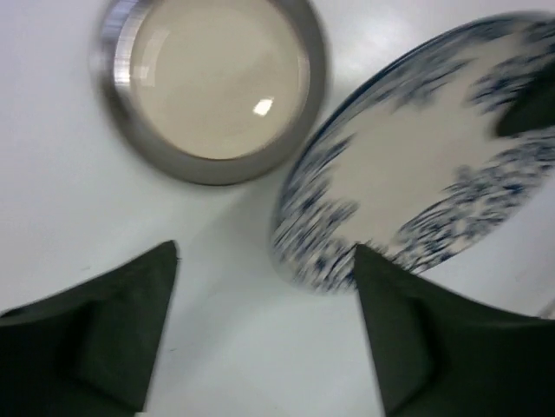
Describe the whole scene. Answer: Two dishes sit on a pale surface: a round one with a shiny metallic rim and an oval one with a decorated border. A dark object reaches over the oval one from the right. The black fingers of a gripper show at the bottom of the view.
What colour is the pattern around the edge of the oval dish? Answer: Blue
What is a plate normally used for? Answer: It is used for holding or serving food.
From the viewpoint of this shot, is the floral plate at (434, 191) under 10 cm away? Answer: no
